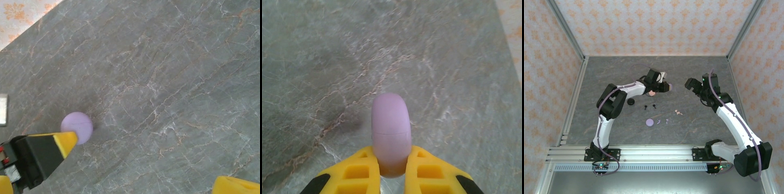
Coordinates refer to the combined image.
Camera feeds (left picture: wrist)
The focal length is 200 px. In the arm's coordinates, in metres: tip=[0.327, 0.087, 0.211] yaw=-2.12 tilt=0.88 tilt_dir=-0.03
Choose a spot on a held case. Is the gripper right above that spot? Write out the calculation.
Held case: at (77, 125)
Spot straight below the gripper: (192, 173)
Gap right in the picture ≈ -0.143 m
Gap up in the picture ≈ 0.067 m
Picture right, in the arm's axes = (cos(yaw), sin(yaw)) = (cos(-2.12), sin(-2.12)) = (-0.522, -0.853)
Picture up, in the arm's axes = (-sin(yaw), cos(yaw)) = (0.853, -0.522)
Move = gap right × picture right + gap up × picture up = -0.143 × (-0.522, -0.853) + 0.067 × (0.853, -0.522) = (0.132, 0.087) m
Goal = tip + move = (0.327, 0.087) + (0.132, 0.087) = (0.459, 0.174) m
Length of the move = √(0.132² + 0.087²) = 0.158 m
Lined up (within 0.02 m)? 0.158 ≥ 0.02, so no
